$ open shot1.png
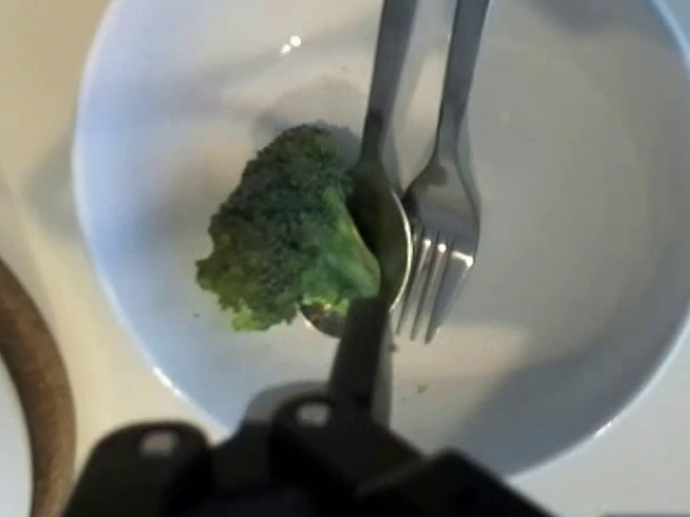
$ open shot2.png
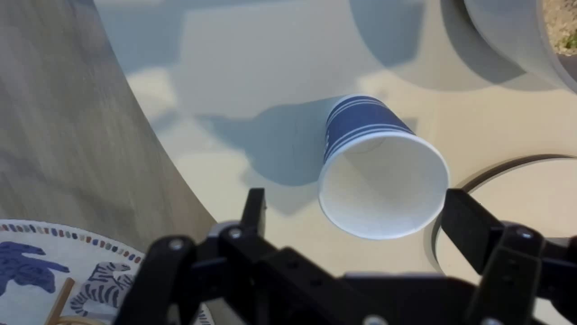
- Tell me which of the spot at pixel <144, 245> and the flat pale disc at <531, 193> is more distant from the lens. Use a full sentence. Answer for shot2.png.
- Comparing the spot at pixel <144, 245> with the flat pale disc at <531, 193>, the object at greater depth is the spot at pixel <144, 245>.
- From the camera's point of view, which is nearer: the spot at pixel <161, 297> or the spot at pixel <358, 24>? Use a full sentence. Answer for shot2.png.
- In the depth comparison of the spot at pixel <161, 297> and the spot at pixel <358, 24>, the closer one is the spot at pixel <161, 297>.
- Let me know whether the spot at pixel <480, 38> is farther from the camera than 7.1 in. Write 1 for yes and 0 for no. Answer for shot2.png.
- 1
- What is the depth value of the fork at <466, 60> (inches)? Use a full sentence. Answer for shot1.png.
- Seen from the camera, the fork at <466, 60> lies at a depth of 10.2 in.
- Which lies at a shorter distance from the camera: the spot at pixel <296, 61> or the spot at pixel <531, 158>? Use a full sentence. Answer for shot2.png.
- Between the spot at pixel <296, 61> and the spot at pixel <531, 158>, the one more in the foreground is the spot at pixel <296, 61>.
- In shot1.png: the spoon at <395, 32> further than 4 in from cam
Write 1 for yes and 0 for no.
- 1
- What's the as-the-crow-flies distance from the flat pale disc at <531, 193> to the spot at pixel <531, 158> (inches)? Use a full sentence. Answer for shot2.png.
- Measured in 3D, the distance from the flat pale disc at <531, 193> to the spot at pixel <531, 158> is 1.7 in.
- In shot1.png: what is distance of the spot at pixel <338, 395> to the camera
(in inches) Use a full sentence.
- From the lens, the spot at pixel <338, 395> is about 4.9 in away.
